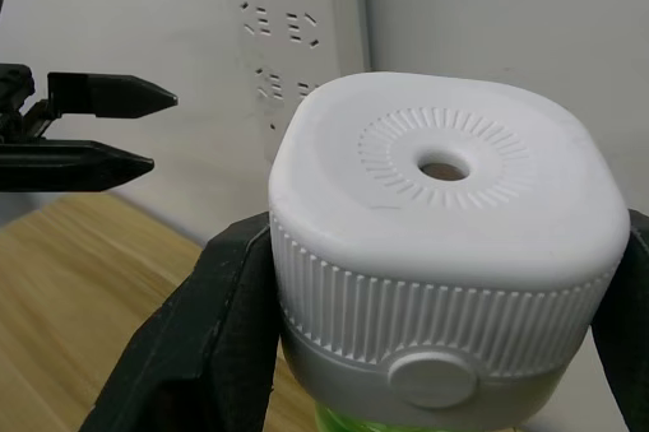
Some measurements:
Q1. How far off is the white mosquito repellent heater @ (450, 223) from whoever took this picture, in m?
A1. 0.068

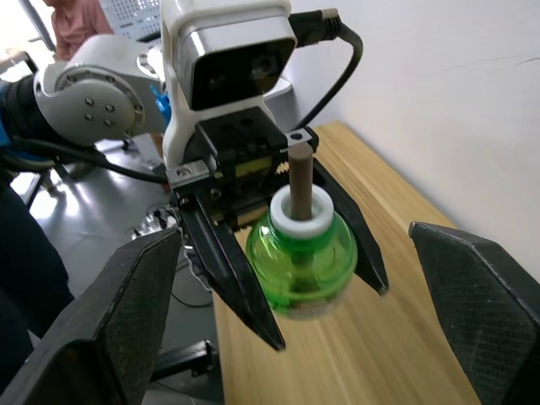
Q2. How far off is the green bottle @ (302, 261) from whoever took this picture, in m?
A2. 0.120

